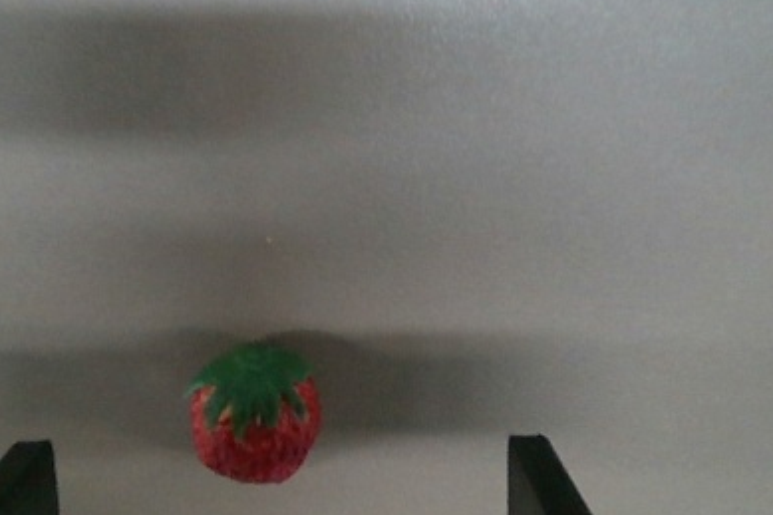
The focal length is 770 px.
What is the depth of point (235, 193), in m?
0.18
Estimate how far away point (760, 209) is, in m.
0.19
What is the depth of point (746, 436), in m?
0.20
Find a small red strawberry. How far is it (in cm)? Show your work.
Pixel: (253, 400)
Edge pixels: (246, 345), (264, 481)
Apparent size = √((264 - 246)² + (481 - 345)²) = 137 px
True size ≈ 3.2 cm
Depth = focal length × true size / apparent size = 770 × 3.2 / 137 = 18.0 cm
